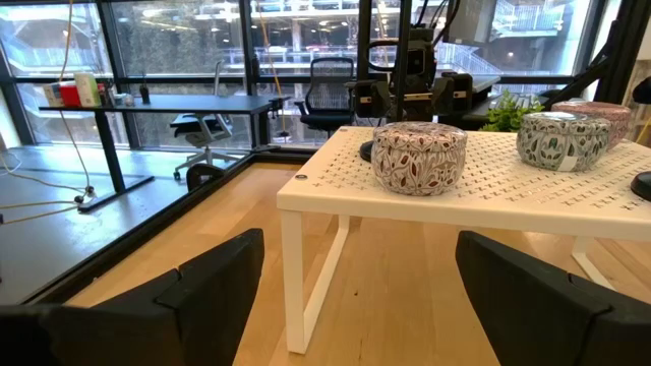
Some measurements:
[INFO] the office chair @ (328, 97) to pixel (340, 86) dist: 158 millimeters
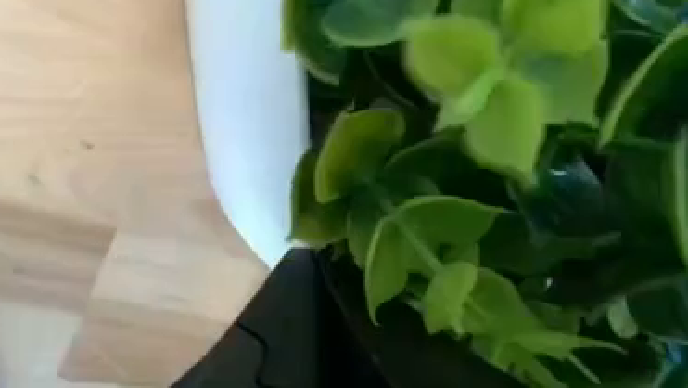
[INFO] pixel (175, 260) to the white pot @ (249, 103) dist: 51 millimeters
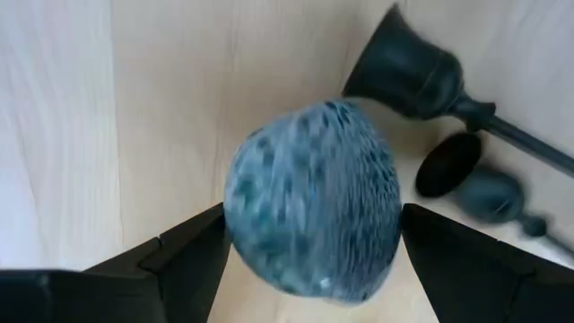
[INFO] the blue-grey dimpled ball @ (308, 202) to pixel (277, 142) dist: 19 millimeters
